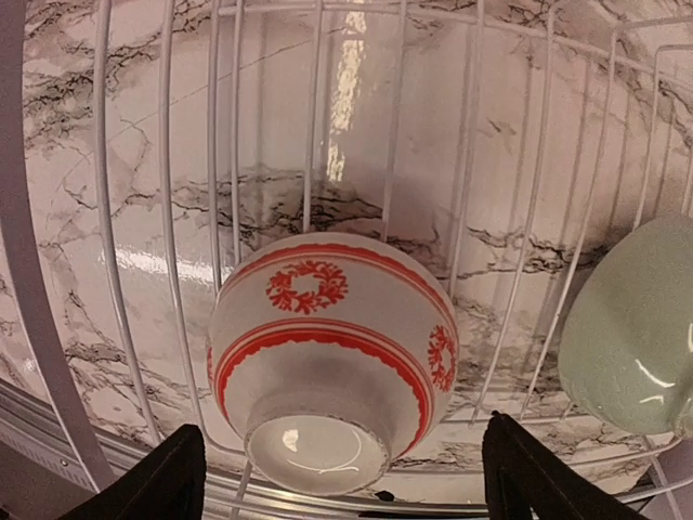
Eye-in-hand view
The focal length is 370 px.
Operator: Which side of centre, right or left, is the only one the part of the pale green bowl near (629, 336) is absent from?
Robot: Left.
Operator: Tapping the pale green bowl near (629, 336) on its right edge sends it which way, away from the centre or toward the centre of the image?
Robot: Toward the centre.
